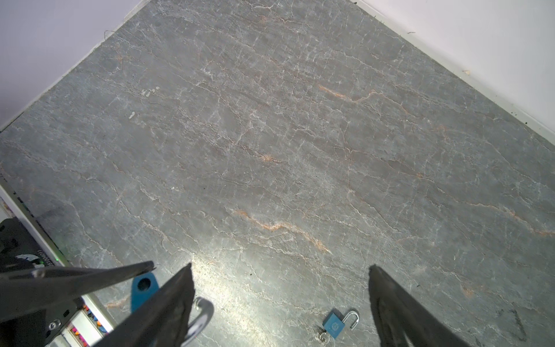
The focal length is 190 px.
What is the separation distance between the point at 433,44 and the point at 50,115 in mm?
766

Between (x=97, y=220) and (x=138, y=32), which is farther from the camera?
(x=138, y=32)

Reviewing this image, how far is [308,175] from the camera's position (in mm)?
346

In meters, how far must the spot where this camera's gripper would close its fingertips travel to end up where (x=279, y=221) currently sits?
0.24

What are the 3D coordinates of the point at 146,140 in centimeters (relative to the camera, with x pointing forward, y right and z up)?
(36.4, -25.0, 4.7)

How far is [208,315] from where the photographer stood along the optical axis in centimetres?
30.5

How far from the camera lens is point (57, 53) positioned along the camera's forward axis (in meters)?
0.39

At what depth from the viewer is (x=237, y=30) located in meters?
0.41

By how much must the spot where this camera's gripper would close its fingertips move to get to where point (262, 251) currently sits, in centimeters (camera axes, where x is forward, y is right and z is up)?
(22.8, -2.9, -8.1)

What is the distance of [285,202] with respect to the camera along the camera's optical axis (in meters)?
0.34

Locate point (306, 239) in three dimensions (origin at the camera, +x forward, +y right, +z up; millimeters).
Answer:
(326, 43, -113)

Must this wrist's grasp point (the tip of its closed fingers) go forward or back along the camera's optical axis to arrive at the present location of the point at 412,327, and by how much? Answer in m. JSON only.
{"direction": "back", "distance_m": 0.033}

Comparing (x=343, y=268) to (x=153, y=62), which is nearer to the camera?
(x=343, y=268)

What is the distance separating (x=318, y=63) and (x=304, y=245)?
1.066 feet

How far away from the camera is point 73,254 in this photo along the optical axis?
32.7 cm

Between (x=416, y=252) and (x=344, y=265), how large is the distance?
12.1 centimetres

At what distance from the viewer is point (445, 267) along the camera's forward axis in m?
0.32

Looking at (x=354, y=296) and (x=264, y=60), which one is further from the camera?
(x=264, y=60)

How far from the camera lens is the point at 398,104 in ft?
1.22

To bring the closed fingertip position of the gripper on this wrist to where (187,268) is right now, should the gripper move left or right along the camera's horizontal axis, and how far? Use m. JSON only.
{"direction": "left", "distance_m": 0.044}

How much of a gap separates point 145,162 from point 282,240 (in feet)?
0.92

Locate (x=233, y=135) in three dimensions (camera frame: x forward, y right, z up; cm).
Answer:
(36.3, -8.9, 5.5)

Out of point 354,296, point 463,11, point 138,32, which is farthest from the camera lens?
point 138,32

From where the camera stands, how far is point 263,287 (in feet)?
1.02

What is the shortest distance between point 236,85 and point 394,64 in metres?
0.32

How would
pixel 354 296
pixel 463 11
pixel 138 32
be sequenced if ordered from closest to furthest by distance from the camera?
1. pixel 354 296
2. pixel 463 11
3. pixel 138 32

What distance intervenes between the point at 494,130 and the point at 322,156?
0.32m
